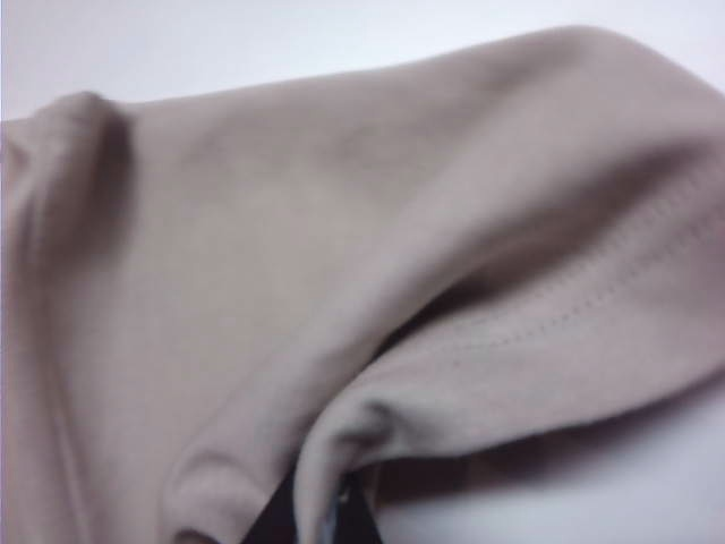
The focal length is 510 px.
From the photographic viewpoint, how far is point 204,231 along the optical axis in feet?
0.518

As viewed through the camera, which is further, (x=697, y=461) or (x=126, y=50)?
(x=126, y=50)

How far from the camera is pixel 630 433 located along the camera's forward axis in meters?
0.099

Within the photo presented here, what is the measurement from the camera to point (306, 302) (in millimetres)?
136

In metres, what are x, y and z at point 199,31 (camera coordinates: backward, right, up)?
(-0.166, -0.054, 0.077)

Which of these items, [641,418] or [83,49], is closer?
[641,418]

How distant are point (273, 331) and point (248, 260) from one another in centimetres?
2.3

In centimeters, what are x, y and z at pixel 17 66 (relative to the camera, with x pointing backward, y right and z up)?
(-21.3, -14.6, 8.4)

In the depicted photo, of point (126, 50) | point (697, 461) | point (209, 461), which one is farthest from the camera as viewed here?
point (126, 50)

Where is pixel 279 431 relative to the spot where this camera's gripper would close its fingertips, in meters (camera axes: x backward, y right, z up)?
(-0.018, -0.011, 0.002)

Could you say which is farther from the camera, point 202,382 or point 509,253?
point 202,382

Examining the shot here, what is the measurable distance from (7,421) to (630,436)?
168 mm

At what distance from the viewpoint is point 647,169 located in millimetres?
98

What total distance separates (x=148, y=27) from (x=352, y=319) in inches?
5.33

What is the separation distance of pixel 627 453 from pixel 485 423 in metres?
0.029

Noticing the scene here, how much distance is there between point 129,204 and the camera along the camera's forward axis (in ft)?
0.563

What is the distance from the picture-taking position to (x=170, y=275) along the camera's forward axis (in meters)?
0.160

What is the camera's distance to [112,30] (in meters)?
0.186

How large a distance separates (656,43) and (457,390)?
0.083m

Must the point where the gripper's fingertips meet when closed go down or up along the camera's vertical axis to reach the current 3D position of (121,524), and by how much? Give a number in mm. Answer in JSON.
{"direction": "down", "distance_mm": 35}

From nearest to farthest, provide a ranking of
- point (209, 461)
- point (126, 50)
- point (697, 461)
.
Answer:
1. point (697, 461)
2. point (209, 461)
3. point (126, 50)

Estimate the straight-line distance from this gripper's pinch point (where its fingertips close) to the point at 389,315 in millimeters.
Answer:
33

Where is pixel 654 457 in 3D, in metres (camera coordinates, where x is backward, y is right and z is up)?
(-0.098, 0.054, -0.035)

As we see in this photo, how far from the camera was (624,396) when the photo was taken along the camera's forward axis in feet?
0.300

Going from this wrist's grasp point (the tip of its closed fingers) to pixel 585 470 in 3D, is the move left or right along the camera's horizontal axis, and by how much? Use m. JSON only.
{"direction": "right", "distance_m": 0.052}

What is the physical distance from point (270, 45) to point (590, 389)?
0.128 meters

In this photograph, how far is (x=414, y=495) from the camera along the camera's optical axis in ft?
0.381
